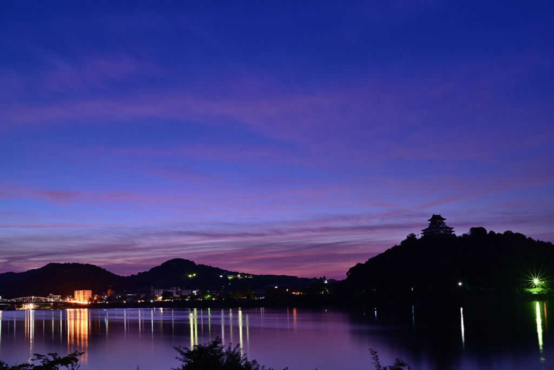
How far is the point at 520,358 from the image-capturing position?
22.6 metres

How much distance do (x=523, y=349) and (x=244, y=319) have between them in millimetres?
43855

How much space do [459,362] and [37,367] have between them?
61.4 ft

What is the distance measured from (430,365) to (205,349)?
43.7 ft

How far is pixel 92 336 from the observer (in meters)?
46.2

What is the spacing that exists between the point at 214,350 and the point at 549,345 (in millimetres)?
21462

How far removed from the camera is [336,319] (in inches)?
2208

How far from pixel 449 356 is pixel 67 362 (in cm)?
1901

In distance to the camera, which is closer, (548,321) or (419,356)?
(419,356)

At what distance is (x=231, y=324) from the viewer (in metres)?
55.5

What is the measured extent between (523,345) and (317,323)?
27372 mm

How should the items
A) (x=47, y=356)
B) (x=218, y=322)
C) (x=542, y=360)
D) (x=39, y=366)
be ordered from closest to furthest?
1. (x=39, y=366)
2. (x=542, y=360)
3. (x=47, y=356)
4. (x=218, y=322)

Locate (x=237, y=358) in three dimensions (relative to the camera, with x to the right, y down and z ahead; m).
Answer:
(-1.19, 5.20, 13.73)

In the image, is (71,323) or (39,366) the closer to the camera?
(39,366)

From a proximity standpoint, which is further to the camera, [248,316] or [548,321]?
[248,316]

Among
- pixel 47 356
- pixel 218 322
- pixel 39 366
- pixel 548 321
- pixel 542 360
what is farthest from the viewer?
pixel 218 322

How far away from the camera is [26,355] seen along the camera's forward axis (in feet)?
104

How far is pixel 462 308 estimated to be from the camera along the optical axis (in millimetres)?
64812

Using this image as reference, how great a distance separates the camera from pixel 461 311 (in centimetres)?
5772

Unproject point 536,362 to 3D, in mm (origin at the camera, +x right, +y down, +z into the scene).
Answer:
(12044, 8251, 21328)

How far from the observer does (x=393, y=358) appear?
2506 centimetres

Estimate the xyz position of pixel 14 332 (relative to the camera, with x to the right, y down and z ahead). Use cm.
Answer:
(-3080, 1729, 5388)

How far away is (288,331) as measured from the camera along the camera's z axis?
142 ft
